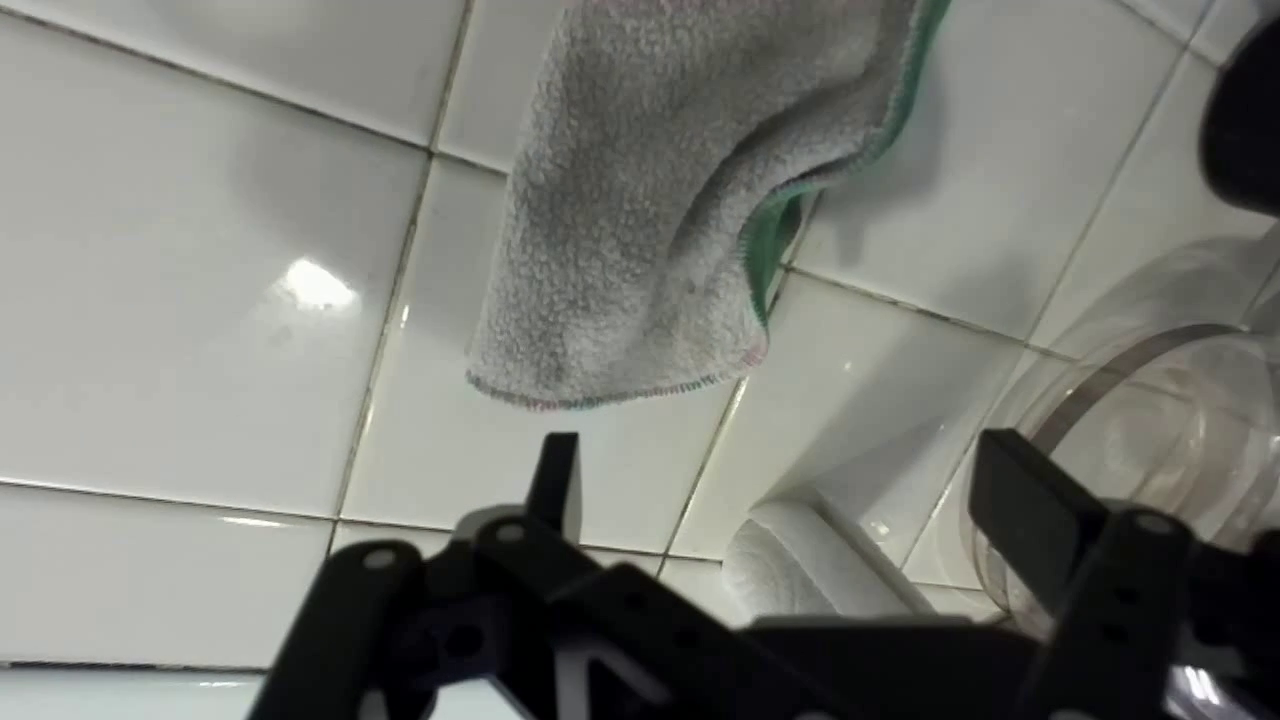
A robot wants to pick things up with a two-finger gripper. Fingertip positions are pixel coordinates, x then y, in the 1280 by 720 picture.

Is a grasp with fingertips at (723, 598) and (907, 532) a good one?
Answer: Yes

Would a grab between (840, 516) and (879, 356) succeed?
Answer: No

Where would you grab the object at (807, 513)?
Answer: [[779, 634], [814, 495]]

